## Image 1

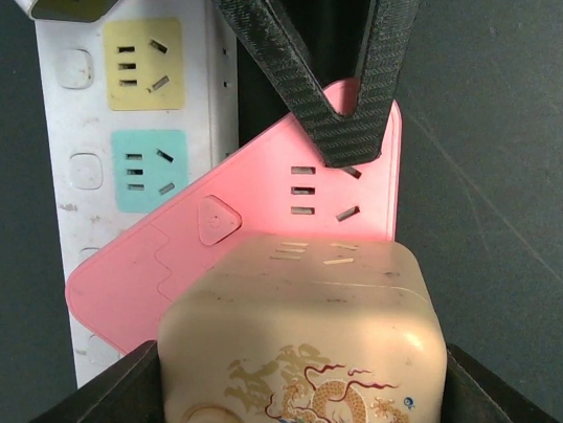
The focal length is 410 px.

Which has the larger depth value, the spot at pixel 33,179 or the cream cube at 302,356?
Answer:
The spot at pixel 33,179
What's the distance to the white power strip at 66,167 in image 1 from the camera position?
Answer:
178 millimetres
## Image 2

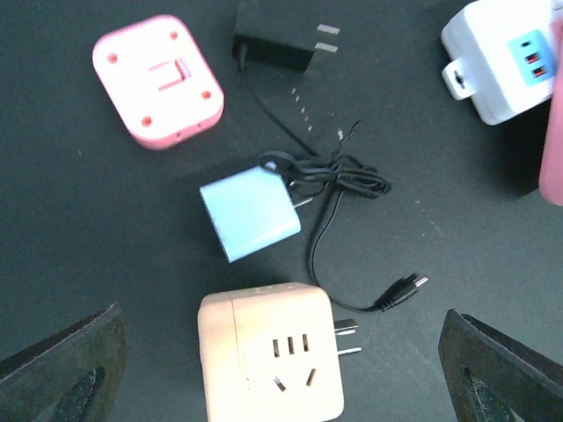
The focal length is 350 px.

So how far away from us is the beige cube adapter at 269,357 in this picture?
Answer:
144 millimetres
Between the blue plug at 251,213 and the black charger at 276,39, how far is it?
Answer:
103 millimetres
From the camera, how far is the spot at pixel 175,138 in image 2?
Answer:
196 millimetres
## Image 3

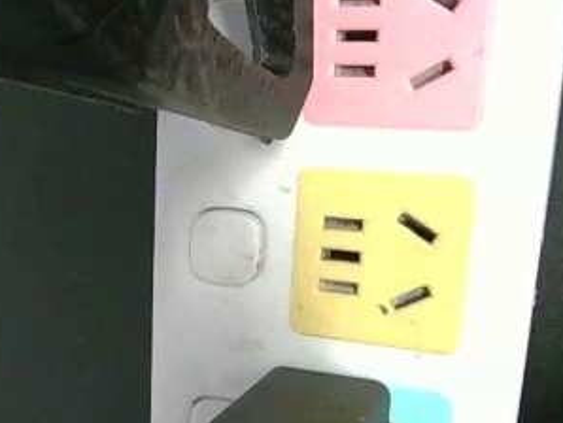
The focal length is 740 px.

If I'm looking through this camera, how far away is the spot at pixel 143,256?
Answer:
194 millimetres
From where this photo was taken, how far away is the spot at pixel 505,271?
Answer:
137 millimetres
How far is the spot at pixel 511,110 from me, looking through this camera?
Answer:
135 millimetres
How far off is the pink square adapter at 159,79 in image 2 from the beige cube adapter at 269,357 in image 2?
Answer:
156 millimetres
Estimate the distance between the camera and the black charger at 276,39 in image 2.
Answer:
198 millimetres
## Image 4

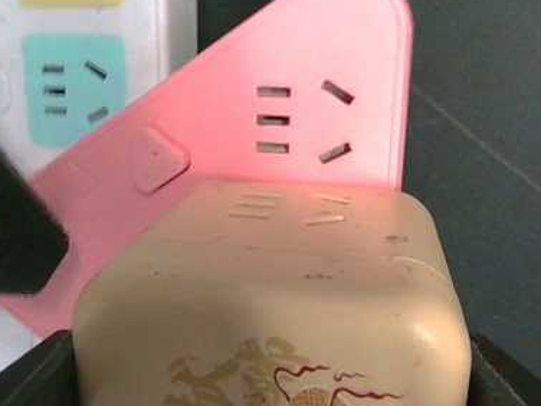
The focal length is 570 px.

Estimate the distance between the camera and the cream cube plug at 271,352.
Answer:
76 millimetres
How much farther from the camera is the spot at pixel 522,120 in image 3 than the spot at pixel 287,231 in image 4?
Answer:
39 millimetres
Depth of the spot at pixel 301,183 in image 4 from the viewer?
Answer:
125 millimetres
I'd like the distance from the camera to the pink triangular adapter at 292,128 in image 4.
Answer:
123 millimetres
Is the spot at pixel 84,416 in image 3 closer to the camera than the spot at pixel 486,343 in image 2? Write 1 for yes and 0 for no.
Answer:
0
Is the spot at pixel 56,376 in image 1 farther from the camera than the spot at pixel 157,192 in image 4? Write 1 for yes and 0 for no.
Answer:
1
